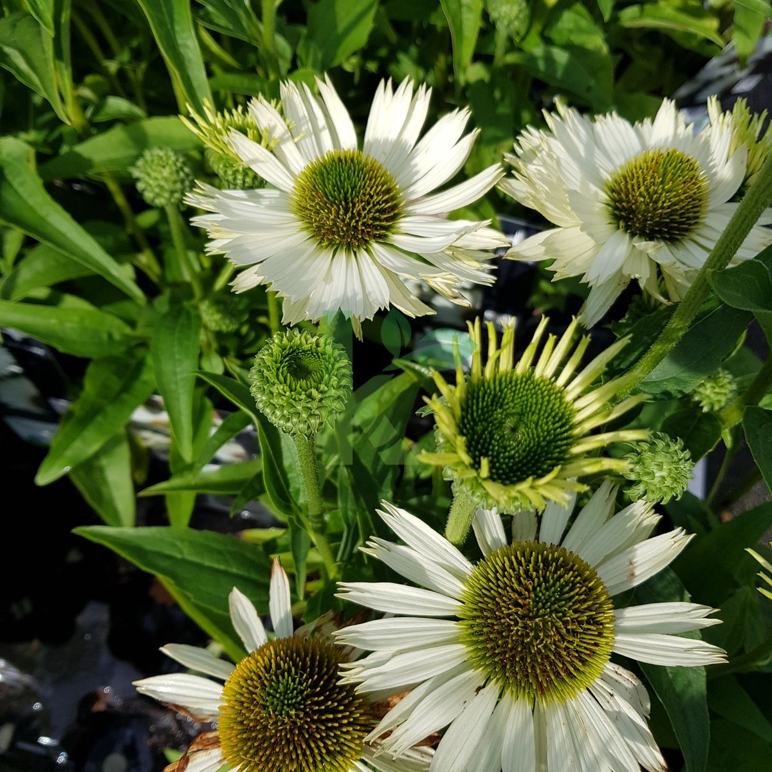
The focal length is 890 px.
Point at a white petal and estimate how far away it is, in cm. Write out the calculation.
Pixel: (398, 634)
Edges: (335, 637), (459, 630)
Size in the image = √((459 − 335)² + (637 − 630)²) = 124 px
Actual size ≈ 3.0 cm
Depth = focal length × actual size ÷ size in the image = 890 × 3.0 ÷ 124 = 21.5 cm
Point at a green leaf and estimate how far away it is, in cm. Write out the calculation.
Pixel: (195, 569)
Edges: (74, 529), (266, 601)
Size in the image = √((266 − 74)² + (601 − 529)²) = 205 px
Actual size ≈ 6.3 cm
Depth = focal length × actual size ÷ size in the image = 890 × 6.3 ÷ 205 = 27.4 cm
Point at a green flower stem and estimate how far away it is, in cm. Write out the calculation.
Pixel: (314, 500)
Edges: (300, 433), (329, 578)
Size in the image = √((329 − 300)² + (578 − 433)²) = 148 px
Actual size ≈ 3.9 cm
Depth = focal length × actual size ÷ size in the image = 890 × 3.9 ÷ 148 = 23.5 cm
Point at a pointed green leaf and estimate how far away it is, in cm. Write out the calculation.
Pixel: (177, 370)
Edges: (174, 305), (186, 460)
Size in the image = √((186 − 174)² + (460 − 305)²) = 155 px
Actual size ≈ 5.2 cm
Depth = focal length × actual size ÷ size in the image = 890 × 5.2 ÷ 155 = 29.9 cm
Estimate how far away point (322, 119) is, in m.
0.272
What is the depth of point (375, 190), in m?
0.263
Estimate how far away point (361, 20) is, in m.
0.303
